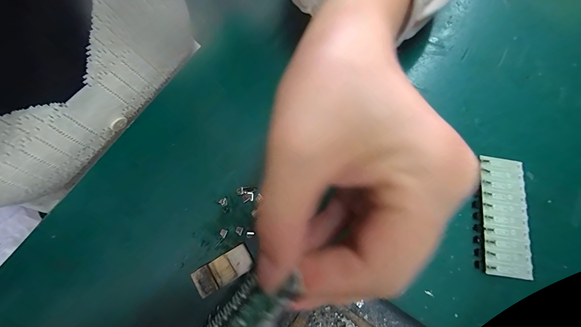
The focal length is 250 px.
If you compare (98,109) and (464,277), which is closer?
(464,277)

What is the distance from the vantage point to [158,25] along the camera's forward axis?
0.203 meters

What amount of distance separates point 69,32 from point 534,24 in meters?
0.371

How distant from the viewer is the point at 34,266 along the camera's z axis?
0.171 m

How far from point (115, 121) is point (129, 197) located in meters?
0.078

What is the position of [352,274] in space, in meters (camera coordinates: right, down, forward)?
(0.020, 0.036, 0.080)

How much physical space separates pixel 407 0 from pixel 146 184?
0.207 metres

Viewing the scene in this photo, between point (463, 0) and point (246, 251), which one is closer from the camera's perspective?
point (246, 251)

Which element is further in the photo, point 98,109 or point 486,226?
point 98,109

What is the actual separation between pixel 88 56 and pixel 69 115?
48 millimetres

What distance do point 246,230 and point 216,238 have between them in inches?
0.86

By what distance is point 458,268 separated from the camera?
0.544ft

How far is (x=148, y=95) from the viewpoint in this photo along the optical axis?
22.7 cm

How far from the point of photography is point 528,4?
0.725 ft

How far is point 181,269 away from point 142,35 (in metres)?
0.182

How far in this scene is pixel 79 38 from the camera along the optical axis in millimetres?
171

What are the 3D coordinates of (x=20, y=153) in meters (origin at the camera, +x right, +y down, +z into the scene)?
(-0.194, -0.008, 0.177)

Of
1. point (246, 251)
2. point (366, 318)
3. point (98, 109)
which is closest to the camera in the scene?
point (366, 318)

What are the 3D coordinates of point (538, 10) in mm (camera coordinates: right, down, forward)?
(221, -136, 220)

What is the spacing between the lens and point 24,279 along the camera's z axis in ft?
0.550

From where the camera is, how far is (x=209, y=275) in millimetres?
163

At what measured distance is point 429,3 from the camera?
14.5cm

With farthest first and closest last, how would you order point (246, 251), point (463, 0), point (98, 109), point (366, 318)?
point (463, 0), point (98, 109), point (246, 251), point (366, 318)
